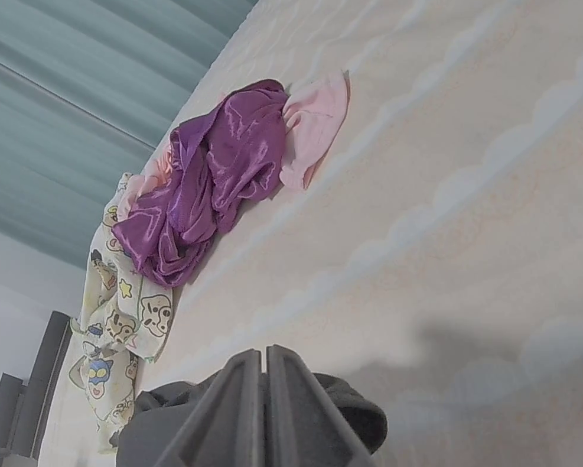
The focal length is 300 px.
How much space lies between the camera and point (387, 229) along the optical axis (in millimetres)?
156

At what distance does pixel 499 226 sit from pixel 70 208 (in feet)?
8.274

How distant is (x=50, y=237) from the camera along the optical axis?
2.118m

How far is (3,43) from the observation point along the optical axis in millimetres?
1003

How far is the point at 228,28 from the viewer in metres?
1.247

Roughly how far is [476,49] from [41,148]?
2.249m

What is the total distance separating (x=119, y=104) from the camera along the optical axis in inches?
56.61

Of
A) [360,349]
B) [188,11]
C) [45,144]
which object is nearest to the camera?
[360,349]

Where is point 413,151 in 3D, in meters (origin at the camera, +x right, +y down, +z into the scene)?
(0.067, -0.043, 0.159)

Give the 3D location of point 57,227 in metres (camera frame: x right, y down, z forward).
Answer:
(-1.874, 0.000, 2.052)

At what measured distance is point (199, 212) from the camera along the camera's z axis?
10.95 inches

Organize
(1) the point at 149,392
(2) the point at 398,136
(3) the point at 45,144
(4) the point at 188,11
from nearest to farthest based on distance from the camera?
(2) the point at 398,136
(1) the point at 149,392
(4) the point at 188,11
(3) the point at 45,144

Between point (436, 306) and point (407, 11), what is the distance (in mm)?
222

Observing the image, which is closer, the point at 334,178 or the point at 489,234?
the point at 489,234

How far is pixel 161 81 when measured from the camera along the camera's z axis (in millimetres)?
1387

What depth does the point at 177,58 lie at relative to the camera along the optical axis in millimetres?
1312

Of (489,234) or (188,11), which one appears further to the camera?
(188,11)

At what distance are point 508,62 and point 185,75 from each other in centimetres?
159.6

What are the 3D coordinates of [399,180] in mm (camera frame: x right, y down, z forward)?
(59, -27, 161)

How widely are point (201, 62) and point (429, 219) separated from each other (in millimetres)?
1565

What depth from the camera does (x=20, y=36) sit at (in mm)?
1012

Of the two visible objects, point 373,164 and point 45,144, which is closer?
point 373,164

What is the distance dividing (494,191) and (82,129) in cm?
201.1
